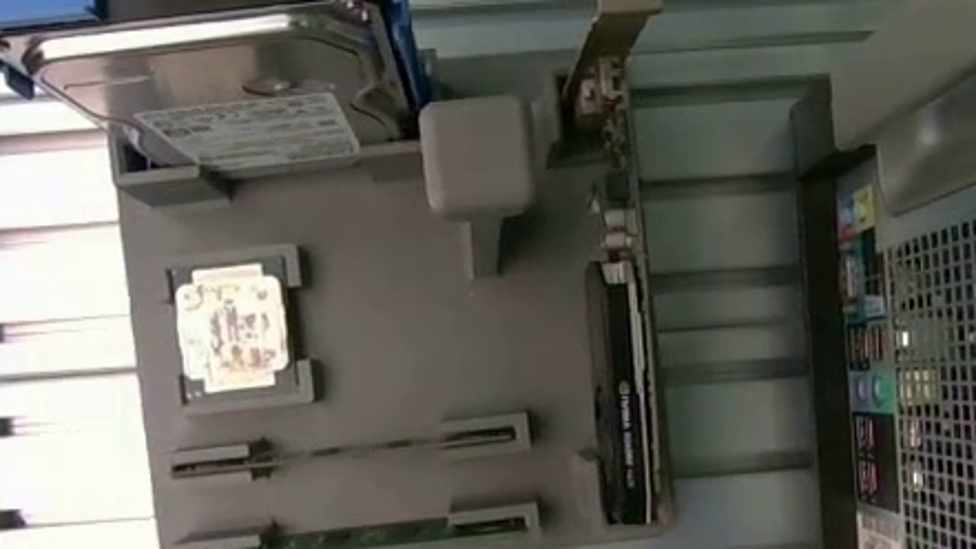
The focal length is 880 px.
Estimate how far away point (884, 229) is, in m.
0.317
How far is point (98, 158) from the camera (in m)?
0.368
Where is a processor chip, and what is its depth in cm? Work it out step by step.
Position in the image: (231, 319)
Endpoints: (225, 266), (238, 387)
Size in the image = √((238 - 225)² + (387 - 266)²) = 122 px
True size ≈ 4.9 cm
Distance = focal length · true size / size in the image = 880 · 4.9 / 122 = 35.3 cm
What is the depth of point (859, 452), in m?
0.352
